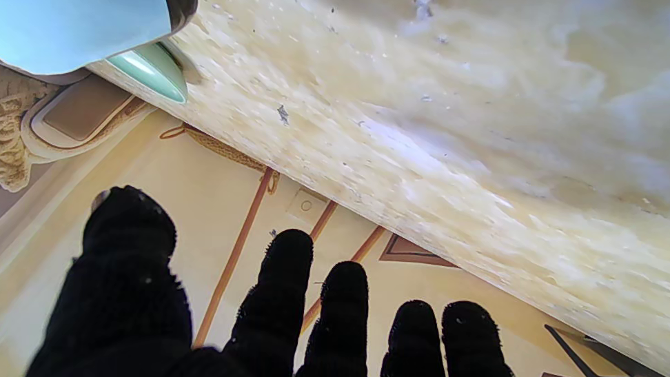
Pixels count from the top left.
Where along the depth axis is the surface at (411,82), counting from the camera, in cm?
About 14.5 centimeters.
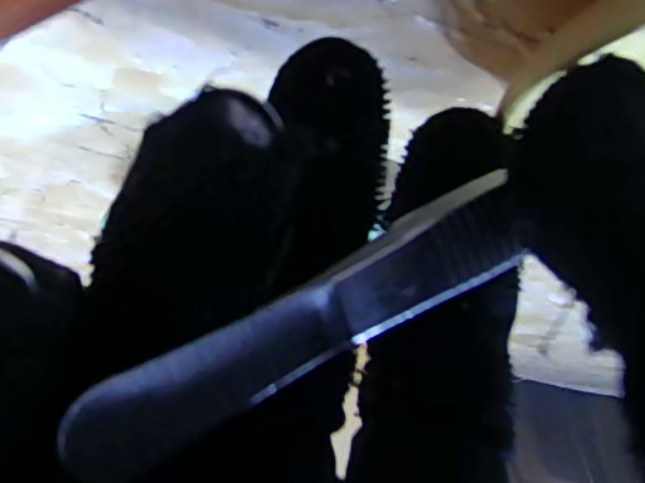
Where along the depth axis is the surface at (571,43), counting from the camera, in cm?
About 10.0 centimeters.
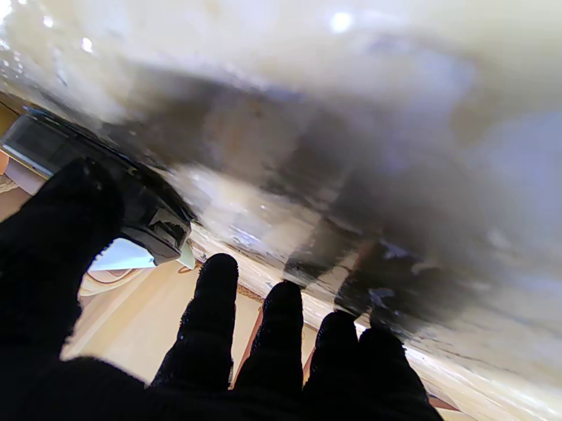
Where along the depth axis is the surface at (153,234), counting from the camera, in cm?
About 10.6 centimeters.
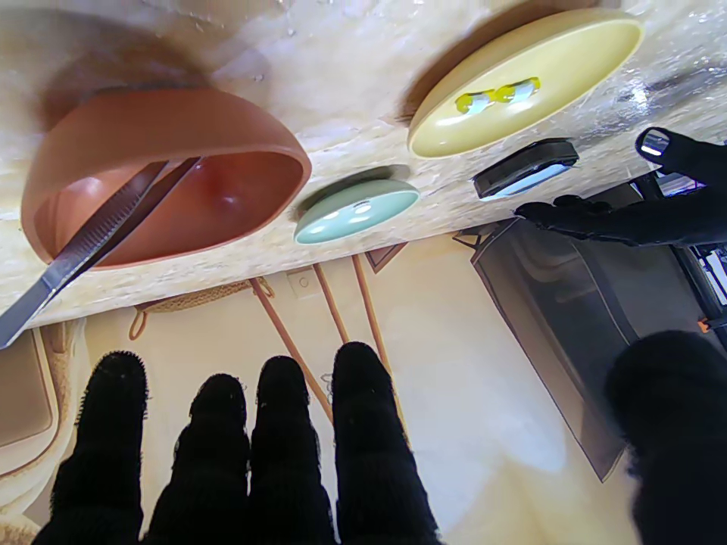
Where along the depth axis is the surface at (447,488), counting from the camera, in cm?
About 56.6 centimeters.
